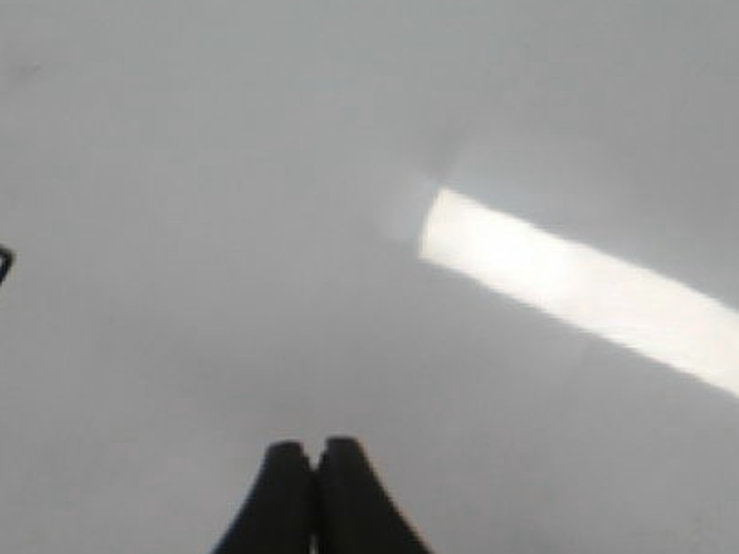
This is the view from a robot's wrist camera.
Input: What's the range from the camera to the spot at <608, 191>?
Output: 291 mm
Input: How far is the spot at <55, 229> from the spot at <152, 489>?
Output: 90 mm
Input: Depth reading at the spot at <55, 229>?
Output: 286 mm
